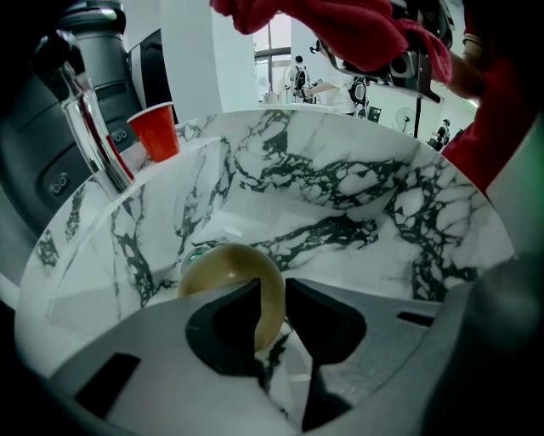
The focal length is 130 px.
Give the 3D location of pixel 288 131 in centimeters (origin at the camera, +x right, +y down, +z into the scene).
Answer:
(2.4, -13.3, 17.9)

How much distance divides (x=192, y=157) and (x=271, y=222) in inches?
6.85

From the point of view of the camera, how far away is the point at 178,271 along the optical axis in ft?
0.579

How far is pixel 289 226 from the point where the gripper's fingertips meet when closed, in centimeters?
12.4

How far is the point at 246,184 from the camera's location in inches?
11.67

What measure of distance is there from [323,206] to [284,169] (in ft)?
0.356

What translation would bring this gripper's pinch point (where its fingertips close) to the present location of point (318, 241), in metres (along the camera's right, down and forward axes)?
(0.067, -0.013, 0.093)

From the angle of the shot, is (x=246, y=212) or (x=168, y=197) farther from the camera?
(x=246, y=212)

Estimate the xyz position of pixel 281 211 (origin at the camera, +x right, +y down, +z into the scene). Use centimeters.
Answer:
(1.7, -1.0, 25.3)

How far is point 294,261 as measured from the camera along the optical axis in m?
0.184

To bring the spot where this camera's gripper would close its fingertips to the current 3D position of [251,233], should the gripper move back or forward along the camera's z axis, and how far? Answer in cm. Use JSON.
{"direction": "forward", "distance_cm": 11.2}

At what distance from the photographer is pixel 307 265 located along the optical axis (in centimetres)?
17.9

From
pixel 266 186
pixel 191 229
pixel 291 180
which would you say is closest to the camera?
pixel 191 229

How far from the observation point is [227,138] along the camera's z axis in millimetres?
224

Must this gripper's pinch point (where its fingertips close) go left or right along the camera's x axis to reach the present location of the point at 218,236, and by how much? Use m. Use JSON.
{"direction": "left", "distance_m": 0.108}

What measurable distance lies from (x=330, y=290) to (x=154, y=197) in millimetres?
215

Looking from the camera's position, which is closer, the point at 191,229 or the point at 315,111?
the point at 315,111

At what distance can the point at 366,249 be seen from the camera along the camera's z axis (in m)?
0.182

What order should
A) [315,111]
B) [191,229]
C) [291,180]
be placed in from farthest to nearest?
[291,180]
[191,229]
[315,111]

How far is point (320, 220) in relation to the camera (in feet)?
0.757

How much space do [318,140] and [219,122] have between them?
0.612 ft

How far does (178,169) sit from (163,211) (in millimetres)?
63

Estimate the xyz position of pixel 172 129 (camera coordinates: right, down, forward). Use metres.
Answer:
(-0.149, -0.131, 0.140)

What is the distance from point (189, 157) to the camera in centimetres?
16.6

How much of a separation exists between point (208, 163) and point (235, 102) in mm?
278

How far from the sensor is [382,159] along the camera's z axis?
14.6 centimetres

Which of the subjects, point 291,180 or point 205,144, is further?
point 291,180
